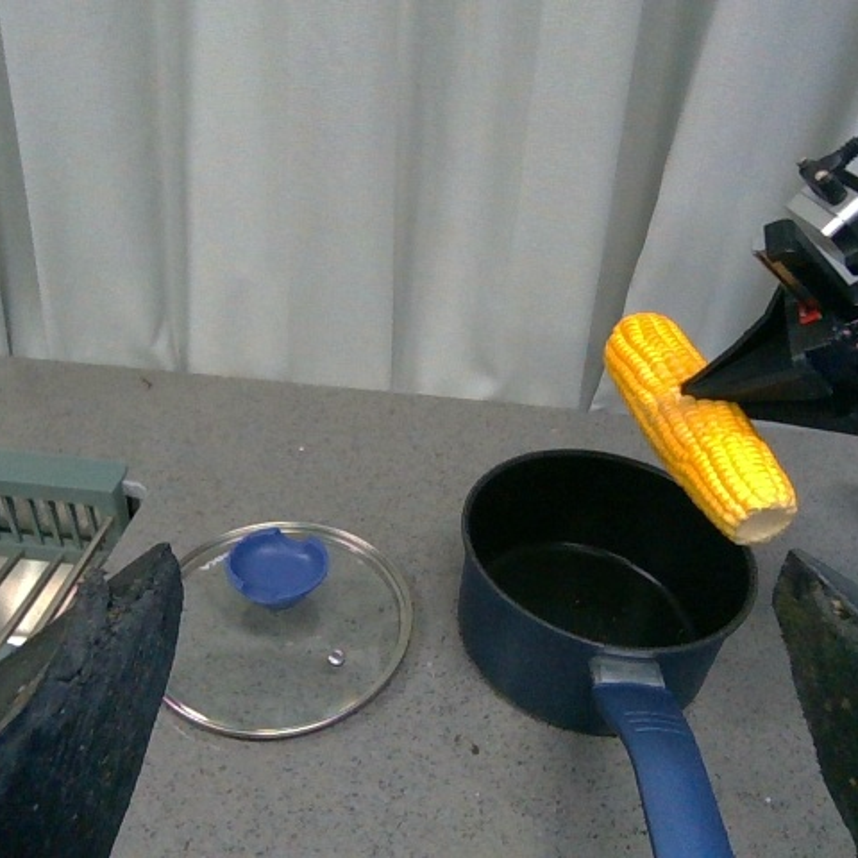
Query: Distance and direction, both horizontal and vertical, from the gripper's aim to the pot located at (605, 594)?
A) right 12.6 centimeters; up 26.9 centimeters B) right 12.6 centimeters; down 26.9 centimeters C) left 12.6 centimeters; up 26.9 centimeters D) left 12.6 centimeters; down 26.9 centimeters
Result: B
Query: Estimate how much forward motion is left before the fingertips draw level with the corn.
A) 30.6 centimeters B) 21.4 centimeters
Result: B
Query: Tell me how much farther the gripper must advance to line up with the pot.
A) 29.2 centimeters B) 59.1 centimeters C) 14.4 centimeters
Result: A
